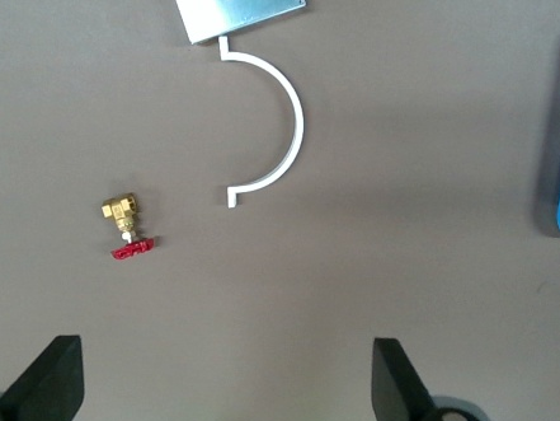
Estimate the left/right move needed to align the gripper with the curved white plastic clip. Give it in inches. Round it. left: 1
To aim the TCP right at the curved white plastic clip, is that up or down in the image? up
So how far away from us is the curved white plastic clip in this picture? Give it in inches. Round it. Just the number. 22
